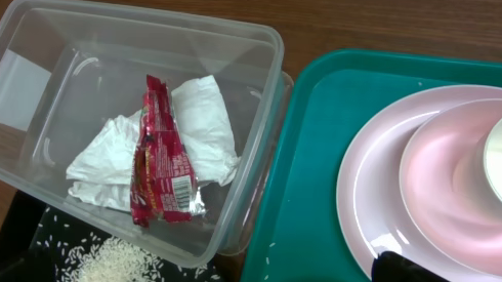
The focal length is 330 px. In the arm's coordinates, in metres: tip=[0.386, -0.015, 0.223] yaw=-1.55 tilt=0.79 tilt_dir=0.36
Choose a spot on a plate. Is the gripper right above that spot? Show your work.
Plate: pixel (379, 230)
Where the gripper would land: (291, 251)
Gap right in the image ≈ 0.073 m
Gap up in the image ≈ 0.017 m
Image right, in the arm's axes = (cos(yaw), sin(yaw)) = (cos(-1.55), sin(-1.55)) = (0.021, -1.000)
Image up, in the arm's axes = (-sin(yaw), cos(yaw)) = (1.000, 0.021)
Move = gap right × image right + gap up × image up = 0.073 × (0.021, -1.000) + 0.017 × (1.000, 0.021) = (0.019, -0.073) m
Target = tip + move = (0.386, -0.015) + (0.019, -0.073) = (0.405, -0.088) m
Length of the move = √(0.019² + (-0.073)²) = 0.075 m
Lined up (within 0.02 m)? 0.075 ≥ 0.02, so no
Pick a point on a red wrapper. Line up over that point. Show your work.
Red wrapper: pixel (163, 187)
Where the gripper would land: (291, 251)
Gap right in the image ≈ -0.105 m
Gap up in the image ≈ 0.054 m
Image right, in the arm's axes = (cos(yaw), sin(yaw)) = (cos(-1.55), sin(-1.55)) = (0.021, -1.000)
Image up, in the arm's axes = (-sin(yaw), cos(yaw)) = (1.000, 0.021)
Move = gap right × image right + gap up × image up = -0.105 × (0.021, -1.000) + 0.054 × (1.000, 0.021) = (0.052, 0.106) m
Target = tip + move = (0.386, -0.015) + (0.052, 0.106) = (0.438, 0.091) m
Length of the move = √(0.052² + 0.106²) = 0.118 m
Lined up before the move (within 0.02 m)? 0.118 ≥ 0.02, so no
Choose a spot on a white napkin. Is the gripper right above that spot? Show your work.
White napkin: pixel (101, 166)
Where the gripper would land: (291, 251)
Gap right in the image ≈ -0.166 m
Gap up in the image ≈ 0.074 m
Image right, in the arm's axes = (cos(yaw), sin(yaw)) = (cos(-1.55), sin(-1.55)) = (0.021, -1.000)
Image up, in the arm's axes = (-sin(yaw), cos(yaw)) = (1.000, 0.021)
Move = gap right × image right + gap up × image up = -0.166 × (0.021, -1.000) + 0.074 × (1.000, 0.021) = (0.071, 0.168) m
Target = tip + move = (0.386, -0.015) + (0.071, 0.168) = (0.457, 0.153) m
Length of the move = √(0.071² + 0.168²) = 0.182 m
Lined up (within 0.02 m)? 0.182 ≥ 0.02, so no
